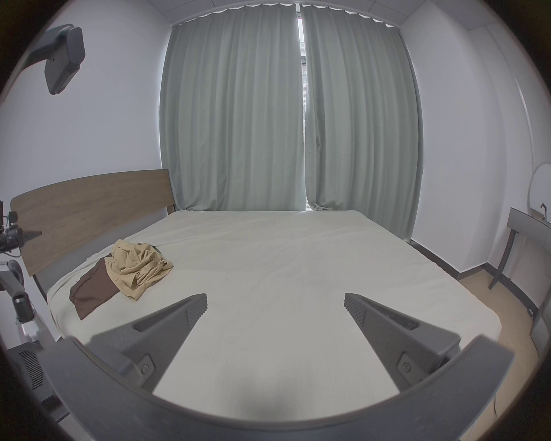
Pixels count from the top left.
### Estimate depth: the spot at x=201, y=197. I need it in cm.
147.0 cm

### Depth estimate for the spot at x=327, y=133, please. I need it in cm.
117.7 cm

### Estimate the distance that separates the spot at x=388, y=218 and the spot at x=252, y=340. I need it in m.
1.718 m

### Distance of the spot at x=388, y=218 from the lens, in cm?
138.6 cm

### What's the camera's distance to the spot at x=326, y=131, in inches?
46.1 in

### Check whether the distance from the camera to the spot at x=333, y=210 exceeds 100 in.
no

